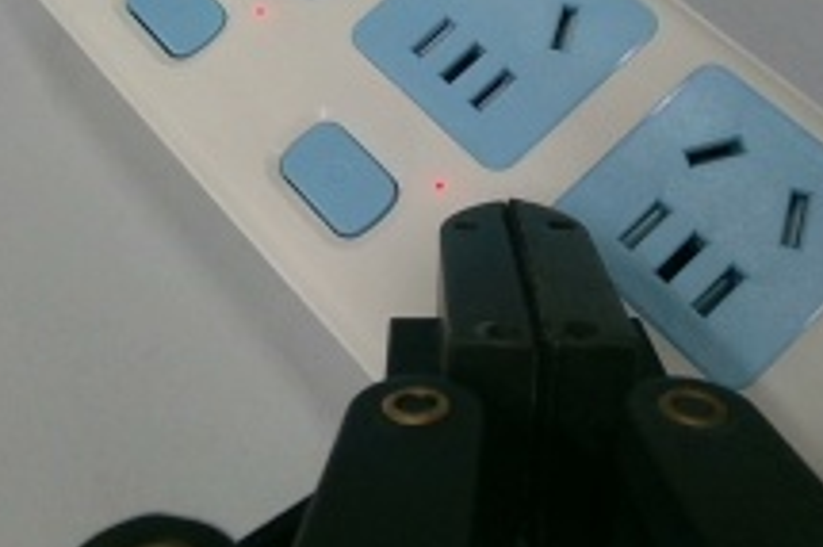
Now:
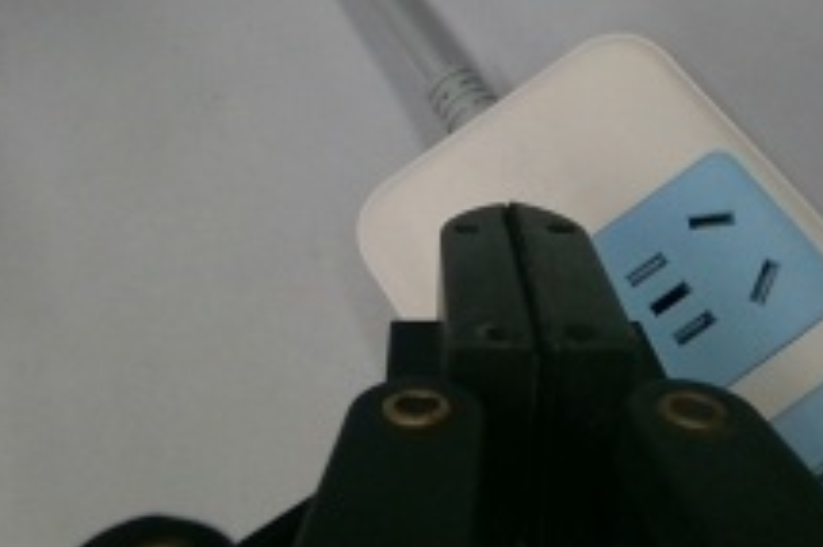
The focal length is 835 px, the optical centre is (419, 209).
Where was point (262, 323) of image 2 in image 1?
out of view
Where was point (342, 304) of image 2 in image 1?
[13, 40]
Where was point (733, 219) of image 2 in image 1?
out of view
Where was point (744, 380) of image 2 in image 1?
out of view
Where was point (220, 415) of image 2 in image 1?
out of view
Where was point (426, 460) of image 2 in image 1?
on the gripper
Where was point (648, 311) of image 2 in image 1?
out of view
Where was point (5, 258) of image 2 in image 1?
out of view
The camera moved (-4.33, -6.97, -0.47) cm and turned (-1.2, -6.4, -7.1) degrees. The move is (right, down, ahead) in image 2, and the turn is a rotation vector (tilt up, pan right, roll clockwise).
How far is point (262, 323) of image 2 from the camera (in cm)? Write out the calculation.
Match in image 1: out of view, so can't triangulate
Depth ≈ 19.0 cm
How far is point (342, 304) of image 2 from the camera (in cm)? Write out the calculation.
Match in image 1: (13, 40)
Lens distortion: small
Corrected for the turn = (13, 40) rotated by (1.2, 6.4, 7.1) degrees = (145, -12)
Disparity in y = -12 − 304 = -316 px
Pixels from centre = -12 − 209 = -221 px
Depth = (focal length × move down − pixels from centre × move ahead) ÷ disparity = (835 × (-6.97) − (-221) × (-0.47)) ÷ (-316) = (-5819.95 − 103.87) ÷ (-316) = -5923.82 ÷ (-316) = 18.7 cm
